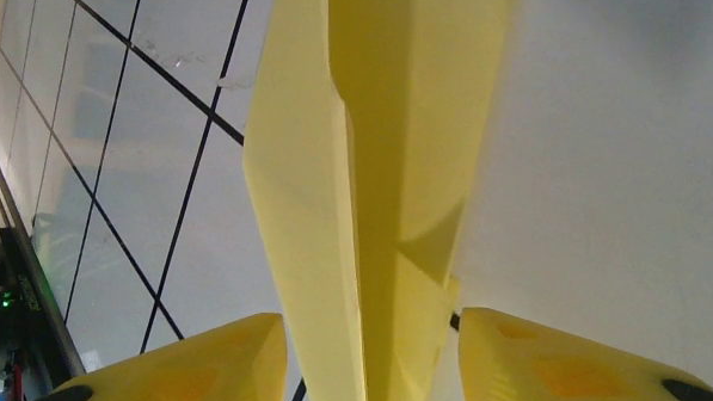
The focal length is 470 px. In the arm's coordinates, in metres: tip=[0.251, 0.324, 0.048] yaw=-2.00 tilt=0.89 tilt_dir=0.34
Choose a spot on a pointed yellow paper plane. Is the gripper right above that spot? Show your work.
Pointed yellow paper plane: pixel (392, 12)
Spot straight below the gripper: (463, 307)
Offset right in the image ≈ -0.016 m
Offset up in the image ≈ 0.084 m
Image right, in the arm's axes = (cos(yaw), sin(yaw)) = (cos(-2.00), sin(-2.00)) = (-0.416, -0.909)
Image up, in the arm's axes = (-sin(yaw), cos(yaw)) = (0.909, -0.416)
Move = offset right × image right + offset up × image up = -0.016 × (-0.416, -0.909) + 0.084 × (0.909, -0.416) = (0.083, -0.020) m
Target = tip + move = (0.251, 0.324) + (0.083, -0.020) = (0.334, 0.304) m
Distance to move = √(0.083² + (-0.020)²) = 0.085 m
Lined up (within 0.02 m)? 0.085 ≥ 0.02, so no
